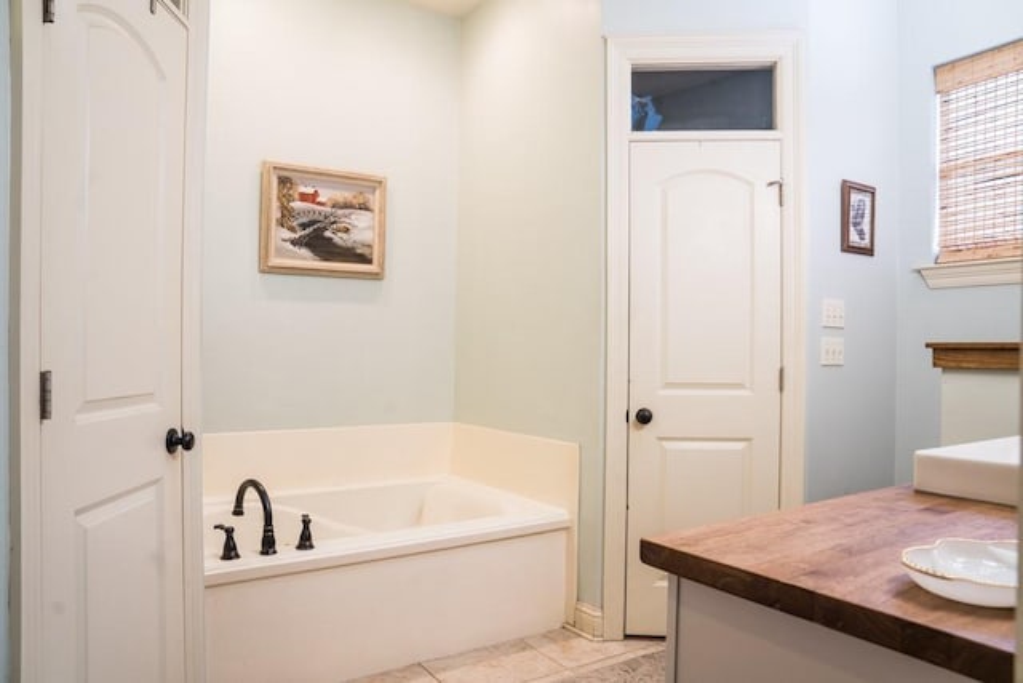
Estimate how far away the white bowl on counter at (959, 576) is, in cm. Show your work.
Opposite edges: (903, 567), (1018, 572)
Actual size ≈ 13.7 cm
Apparent size = √((1018 - 903)² + (572 - 567)²) = 115 px
Focal length ≈ 690 px
Distance from the camera = focal length · actual size / apparent size = 690 · 13.7 / 115 = 82.2 cm
